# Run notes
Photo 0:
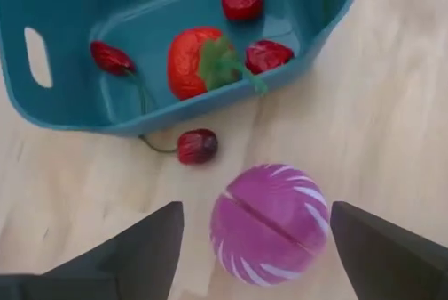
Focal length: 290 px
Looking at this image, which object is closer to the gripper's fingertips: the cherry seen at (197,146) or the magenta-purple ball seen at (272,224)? The magenta-purple ball
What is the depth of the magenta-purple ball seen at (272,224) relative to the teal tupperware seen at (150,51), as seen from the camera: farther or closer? Closer
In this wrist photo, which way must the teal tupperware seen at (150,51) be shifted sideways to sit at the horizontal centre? Right
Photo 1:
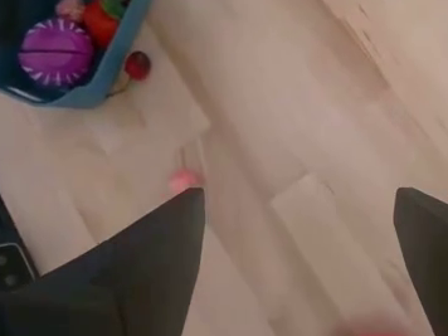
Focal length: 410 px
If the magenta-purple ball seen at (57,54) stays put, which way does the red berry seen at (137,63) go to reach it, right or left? Left
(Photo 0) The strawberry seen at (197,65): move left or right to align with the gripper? Right
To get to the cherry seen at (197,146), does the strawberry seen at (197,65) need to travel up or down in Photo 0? Down
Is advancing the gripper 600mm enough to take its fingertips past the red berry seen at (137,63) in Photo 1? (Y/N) Y
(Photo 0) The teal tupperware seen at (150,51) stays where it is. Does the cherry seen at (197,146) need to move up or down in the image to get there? Up
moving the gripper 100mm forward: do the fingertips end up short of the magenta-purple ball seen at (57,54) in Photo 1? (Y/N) Y
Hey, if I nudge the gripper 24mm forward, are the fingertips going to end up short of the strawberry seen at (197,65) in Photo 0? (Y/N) Y
